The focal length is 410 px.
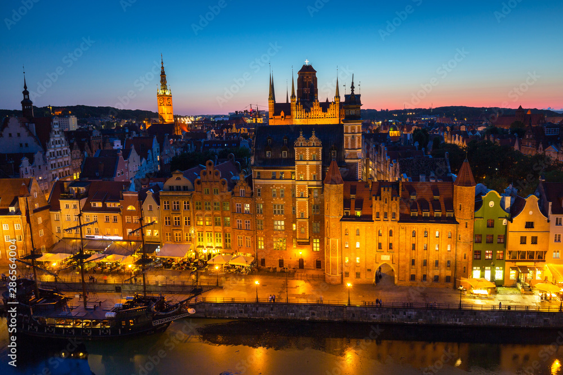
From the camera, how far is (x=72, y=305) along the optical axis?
4753 centimetres

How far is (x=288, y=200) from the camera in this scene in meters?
52.8

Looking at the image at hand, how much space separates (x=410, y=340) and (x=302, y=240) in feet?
56.7

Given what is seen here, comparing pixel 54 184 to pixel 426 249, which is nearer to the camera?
pixel 426 249

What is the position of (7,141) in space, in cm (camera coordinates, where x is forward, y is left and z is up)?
(7875, 5250, 874)

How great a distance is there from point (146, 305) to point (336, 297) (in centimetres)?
2115

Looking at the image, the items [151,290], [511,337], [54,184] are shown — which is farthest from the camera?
[54,184]

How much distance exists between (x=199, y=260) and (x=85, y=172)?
122 feet

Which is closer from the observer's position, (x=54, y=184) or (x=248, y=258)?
(x=248, y=258)

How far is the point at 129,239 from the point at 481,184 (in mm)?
47741

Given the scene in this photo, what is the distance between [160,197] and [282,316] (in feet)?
78.4

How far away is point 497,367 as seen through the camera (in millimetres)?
37969

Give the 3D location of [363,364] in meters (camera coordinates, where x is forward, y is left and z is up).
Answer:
(38.59, -7.70, -16.66)

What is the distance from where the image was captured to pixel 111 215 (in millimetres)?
58688

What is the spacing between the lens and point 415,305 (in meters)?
43.9

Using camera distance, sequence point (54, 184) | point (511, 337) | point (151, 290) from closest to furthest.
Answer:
point (511, 337) < point (151, 290) < point (54, 184)

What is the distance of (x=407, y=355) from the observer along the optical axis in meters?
40.2

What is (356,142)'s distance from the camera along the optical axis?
5428 centimetres

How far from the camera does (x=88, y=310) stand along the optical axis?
4600 centimetres

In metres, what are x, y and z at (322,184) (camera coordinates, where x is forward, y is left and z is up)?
(51.09, -5.08, 0.35)

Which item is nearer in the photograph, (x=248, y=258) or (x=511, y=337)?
(x=511, y=337)

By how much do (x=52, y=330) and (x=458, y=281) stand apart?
45284 millimetres

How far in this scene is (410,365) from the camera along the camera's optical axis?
38.6m
